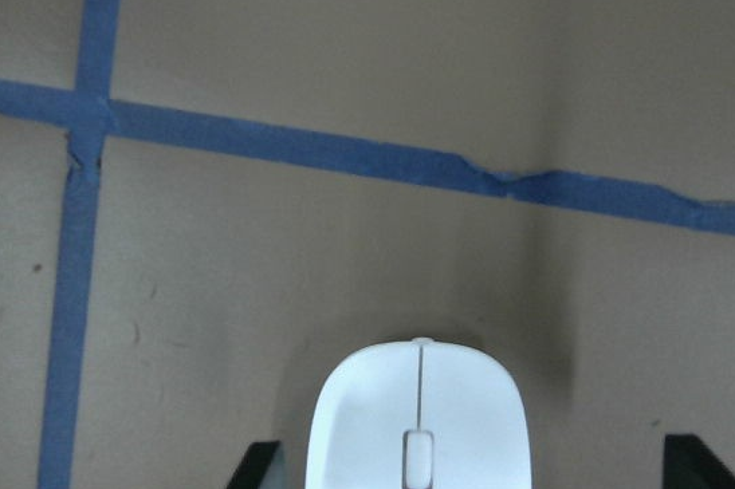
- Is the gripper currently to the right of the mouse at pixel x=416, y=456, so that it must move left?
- yes
